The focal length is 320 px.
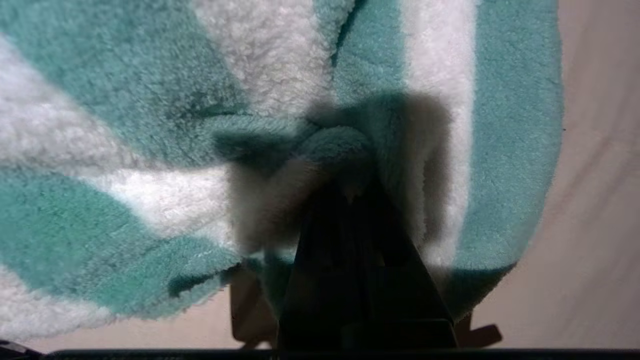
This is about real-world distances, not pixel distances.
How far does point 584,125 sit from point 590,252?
0.06 meters

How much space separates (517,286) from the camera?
0.524ft

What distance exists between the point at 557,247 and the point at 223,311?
0.17m

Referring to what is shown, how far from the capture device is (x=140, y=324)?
0.515ft

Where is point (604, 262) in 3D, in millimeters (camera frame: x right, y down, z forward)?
(142, 40, 158)

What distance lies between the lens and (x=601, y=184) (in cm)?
15.3

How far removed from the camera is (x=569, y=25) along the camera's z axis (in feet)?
0.48

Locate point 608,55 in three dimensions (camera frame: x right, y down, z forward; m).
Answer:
(0.133, -0.058, 0.147)

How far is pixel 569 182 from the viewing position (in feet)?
0.50

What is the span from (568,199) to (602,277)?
0.147ft

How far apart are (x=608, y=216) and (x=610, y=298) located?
4.3 centimetres

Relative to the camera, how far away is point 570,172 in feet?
0.50

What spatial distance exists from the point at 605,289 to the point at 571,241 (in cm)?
3.2

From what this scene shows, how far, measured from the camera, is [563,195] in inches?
6.06

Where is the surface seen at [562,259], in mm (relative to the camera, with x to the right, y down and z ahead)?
(120, 39, 158)

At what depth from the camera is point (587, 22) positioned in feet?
0.48

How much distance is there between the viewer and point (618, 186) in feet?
0.50

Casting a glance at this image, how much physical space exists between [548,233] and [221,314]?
165 millimetres
